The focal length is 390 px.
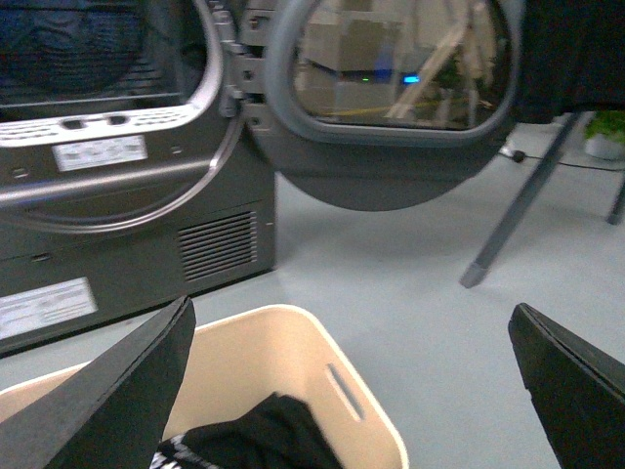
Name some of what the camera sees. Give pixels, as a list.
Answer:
- open dryer door [391, 98]
- hamper [256, 355]

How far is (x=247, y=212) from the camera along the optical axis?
823 mm

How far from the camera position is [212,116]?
2.297ft

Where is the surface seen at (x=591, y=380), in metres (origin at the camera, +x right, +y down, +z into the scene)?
(0.053, 0.027, 0.074)

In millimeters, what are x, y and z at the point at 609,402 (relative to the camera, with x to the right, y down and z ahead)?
(54, 29, 70)

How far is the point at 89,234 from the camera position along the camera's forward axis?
26.53 inches

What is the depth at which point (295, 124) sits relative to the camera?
0.66 m

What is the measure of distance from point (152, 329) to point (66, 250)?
0.72 meters

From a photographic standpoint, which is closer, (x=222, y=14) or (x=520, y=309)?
(x=520, y=309)

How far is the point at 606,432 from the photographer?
0.234ft

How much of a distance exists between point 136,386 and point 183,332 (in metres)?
0.02

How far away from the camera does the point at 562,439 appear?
0.08 meters

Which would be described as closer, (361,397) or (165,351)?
(165,351)

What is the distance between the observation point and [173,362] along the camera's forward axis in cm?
8.8

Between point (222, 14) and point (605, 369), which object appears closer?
point (605, 369)

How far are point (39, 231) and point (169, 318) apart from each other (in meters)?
0.69

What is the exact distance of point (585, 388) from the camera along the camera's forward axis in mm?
76

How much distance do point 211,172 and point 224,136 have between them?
7.2 centimetres
